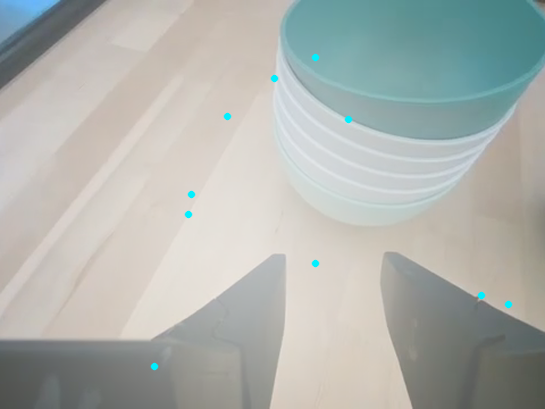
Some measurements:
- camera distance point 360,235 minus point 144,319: 42 mm
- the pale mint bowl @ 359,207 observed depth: 250 mm
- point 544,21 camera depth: 198 mm
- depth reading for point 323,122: 208 mm
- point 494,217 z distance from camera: 326 mm
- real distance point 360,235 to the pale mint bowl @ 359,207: 70 mm
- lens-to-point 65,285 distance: 285 mm
